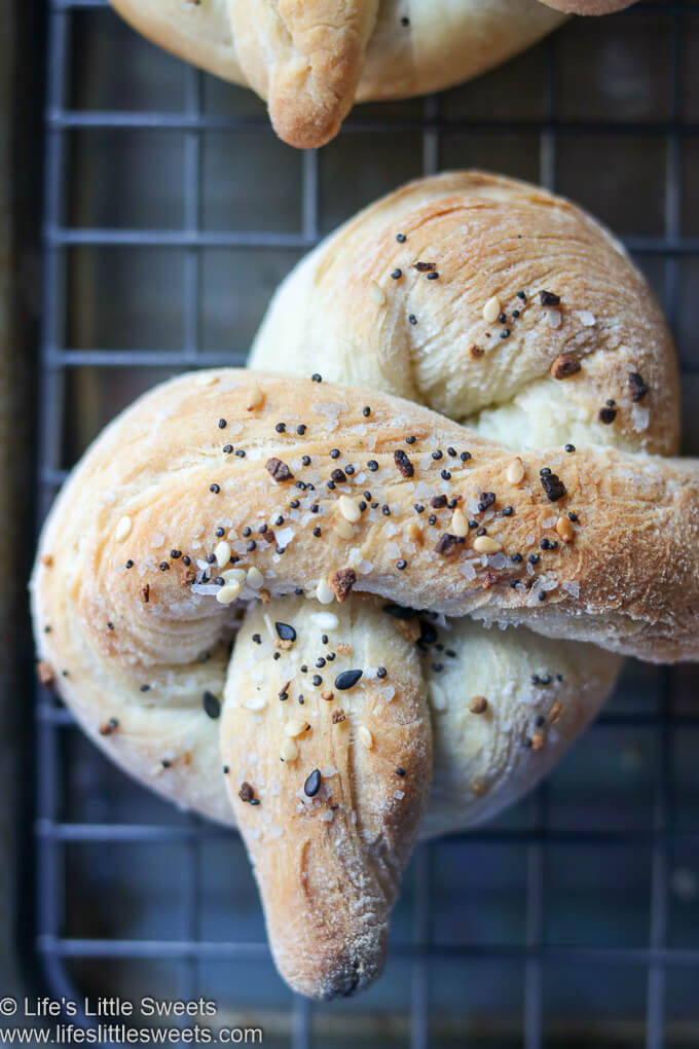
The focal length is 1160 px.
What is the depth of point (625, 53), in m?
0.19
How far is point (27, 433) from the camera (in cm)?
18.1
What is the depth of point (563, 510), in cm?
13.6
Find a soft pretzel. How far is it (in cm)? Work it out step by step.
Position in the image: (404, 551)
Edges: (215, 816), (592, 223)
Apparent size = sqrt((592 - 215)^2 + (816 - 223)^2) = 703 px
True size ≈ 8.5 cm
Distance = focal length * true size / apparent size = 1160 * 8.5 / 703 = 14.0 cm
